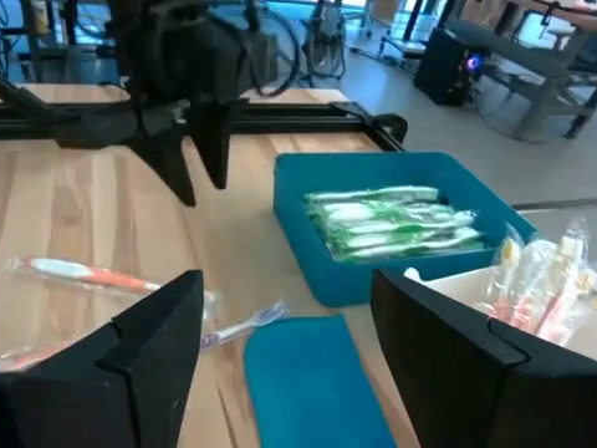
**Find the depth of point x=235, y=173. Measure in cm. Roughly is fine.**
Roughly 55 centimeters

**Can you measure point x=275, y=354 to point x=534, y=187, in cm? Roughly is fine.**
Roughly 265 centimeters

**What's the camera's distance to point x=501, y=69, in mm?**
Roughly 3343 millimeters

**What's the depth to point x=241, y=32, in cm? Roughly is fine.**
Roughly 25 centimeters

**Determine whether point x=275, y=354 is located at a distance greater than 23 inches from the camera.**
No

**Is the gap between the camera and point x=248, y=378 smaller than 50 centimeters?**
Yes

